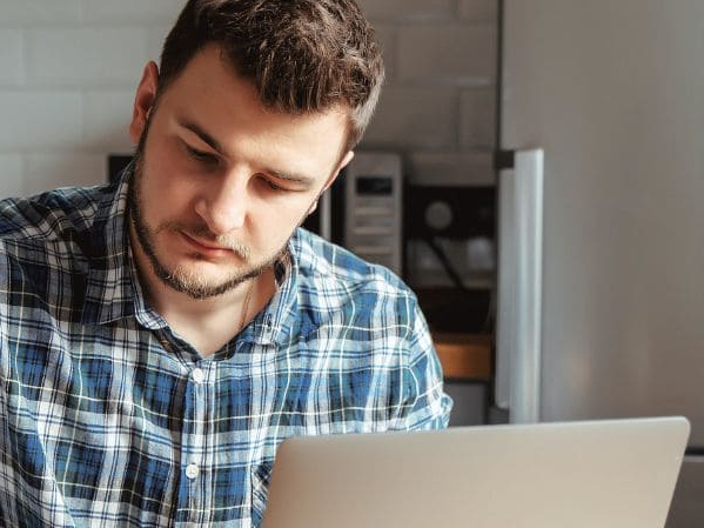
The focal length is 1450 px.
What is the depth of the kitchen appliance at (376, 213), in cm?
264.3
